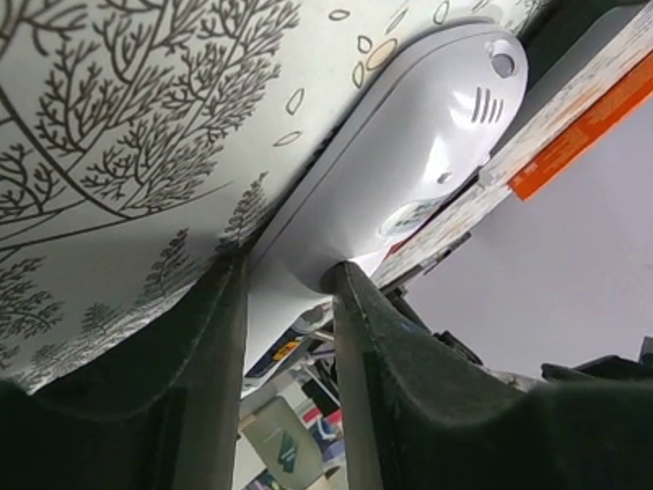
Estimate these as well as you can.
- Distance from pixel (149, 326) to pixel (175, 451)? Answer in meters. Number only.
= 0.034
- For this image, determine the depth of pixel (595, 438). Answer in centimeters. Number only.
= 3.3
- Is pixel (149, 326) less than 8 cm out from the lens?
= No.
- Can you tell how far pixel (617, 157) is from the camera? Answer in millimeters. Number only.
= 802
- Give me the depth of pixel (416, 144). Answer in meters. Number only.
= 0.118
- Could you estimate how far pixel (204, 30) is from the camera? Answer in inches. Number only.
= 2.6
